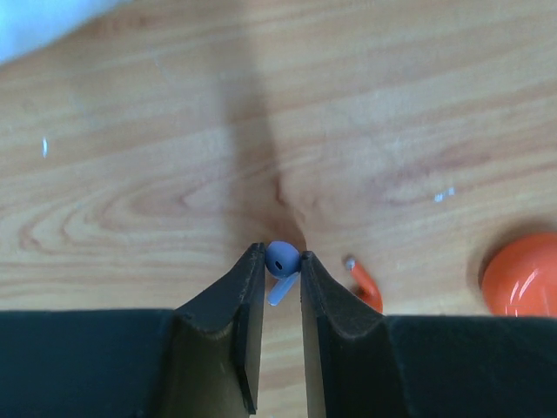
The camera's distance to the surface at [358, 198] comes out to 14.5 cm.
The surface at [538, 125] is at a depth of 13.4 cm.
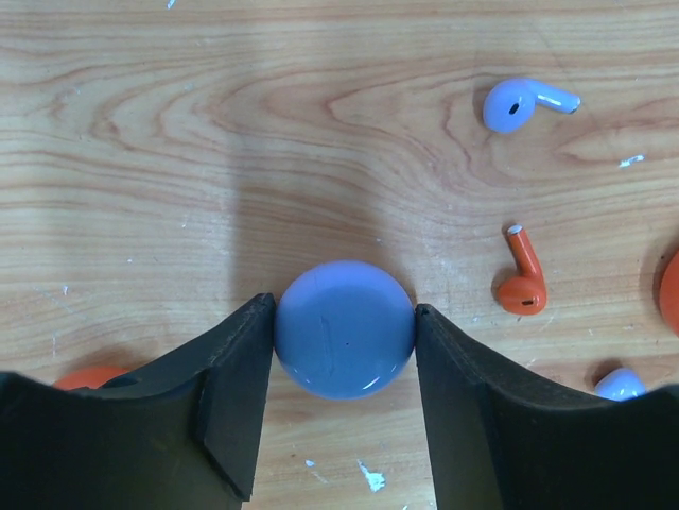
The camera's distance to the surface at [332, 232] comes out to 14.8 cm.
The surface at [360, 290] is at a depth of 13.3 cm.
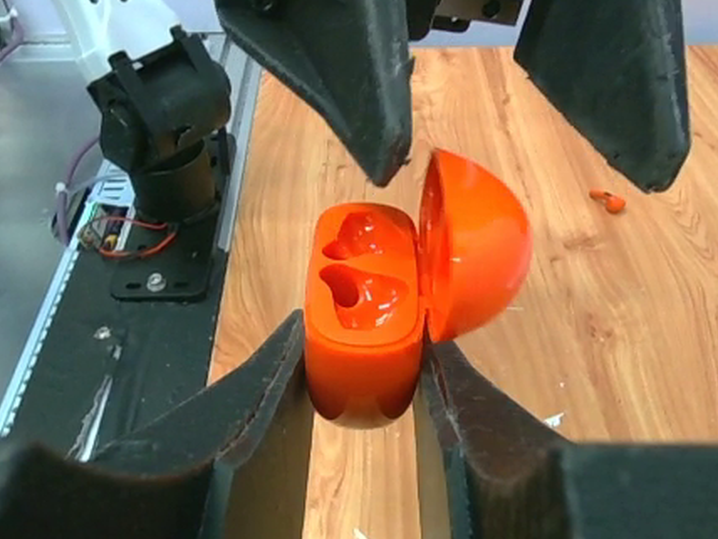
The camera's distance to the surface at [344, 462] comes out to 40.1 cm.
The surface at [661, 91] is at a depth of 13.2 cm.
